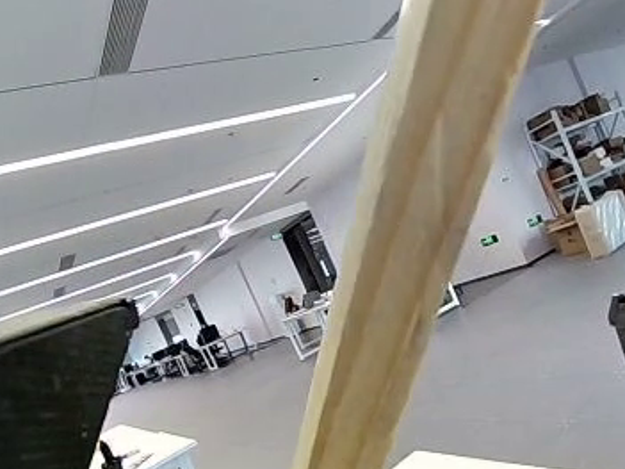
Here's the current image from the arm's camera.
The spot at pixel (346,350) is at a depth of 3.6 inches.
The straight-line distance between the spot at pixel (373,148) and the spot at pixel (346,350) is 1.4 inches.
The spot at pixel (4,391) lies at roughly 2.6 inches from the camera.
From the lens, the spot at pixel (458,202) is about 3.1 inches away.
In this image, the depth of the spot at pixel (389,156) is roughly 3.1 inches.
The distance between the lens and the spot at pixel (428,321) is 3.5 inches.
